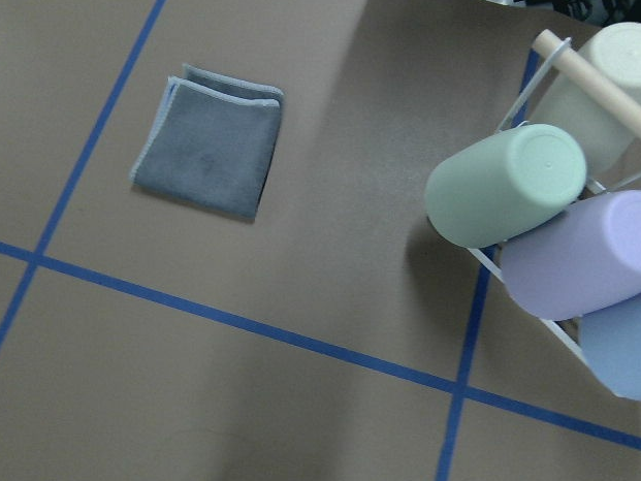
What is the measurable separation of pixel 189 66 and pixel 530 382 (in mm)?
430

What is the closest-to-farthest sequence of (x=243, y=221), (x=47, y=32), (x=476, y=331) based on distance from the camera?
(x=476, y=331) < (x=243, y=221) < (x=47, y=32)

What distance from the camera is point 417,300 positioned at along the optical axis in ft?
1.390

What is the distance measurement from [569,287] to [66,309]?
411 mm

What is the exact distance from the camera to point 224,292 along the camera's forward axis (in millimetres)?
431

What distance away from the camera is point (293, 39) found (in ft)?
1.643

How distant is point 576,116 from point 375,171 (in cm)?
17.7

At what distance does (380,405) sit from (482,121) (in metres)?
0.286

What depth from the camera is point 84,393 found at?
0.411 meters

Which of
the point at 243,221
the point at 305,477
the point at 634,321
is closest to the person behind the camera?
the point at 634,321

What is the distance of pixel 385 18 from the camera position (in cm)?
50.4

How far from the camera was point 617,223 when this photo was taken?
0.272m

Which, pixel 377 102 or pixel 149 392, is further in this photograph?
pixel 377 102

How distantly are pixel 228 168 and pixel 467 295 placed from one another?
0.813 feet

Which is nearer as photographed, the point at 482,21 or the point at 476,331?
the point at 476,331

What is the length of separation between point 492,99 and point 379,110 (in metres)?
0.114

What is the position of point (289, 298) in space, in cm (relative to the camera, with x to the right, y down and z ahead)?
(-2.8, 5.2, 42.8)

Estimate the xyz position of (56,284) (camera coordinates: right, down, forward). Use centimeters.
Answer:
(-24.2, 4.0, 43.8)

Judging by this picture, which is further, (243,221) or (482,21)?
(482,21)

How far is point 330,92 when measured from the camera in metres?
0.483

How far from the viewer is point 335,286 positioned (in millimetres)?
429

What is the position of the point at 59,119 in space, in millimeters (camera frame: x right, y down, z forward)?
(-265, -123, 484)

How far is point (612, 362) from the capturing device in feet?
1.065
